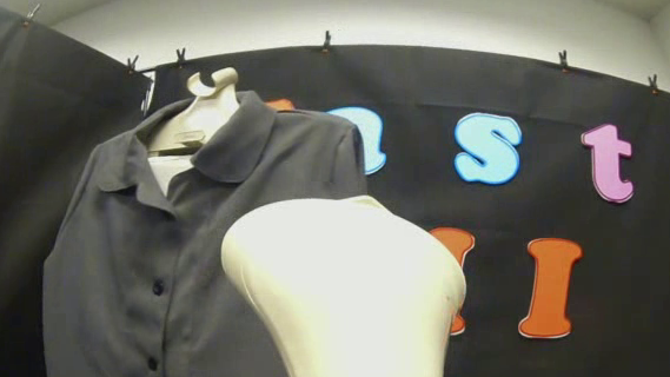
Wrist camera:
Input: I'm checking: the cream-white garment steamer at pixel (356, 361) further than 50 mm from the camera?
Output: Yep
Input: camera to pixel (312, 50) distance pls
Use a full sentence.
Output: Pixel (312, 50) is at a depth of 1424 mm.
Input: Does the gap between the lens and the pale mannequin torso at pixel (199, 116) exceed 790 mm?
Output: Nope
